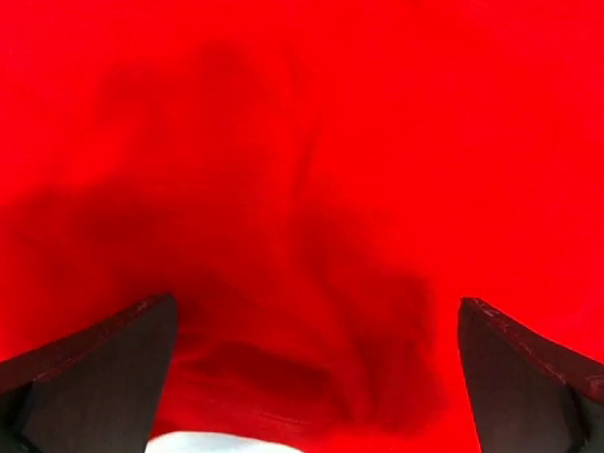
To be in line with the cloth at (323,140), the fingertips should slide 0.1 in right.
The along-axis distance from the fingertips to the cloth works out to 1.5 in.
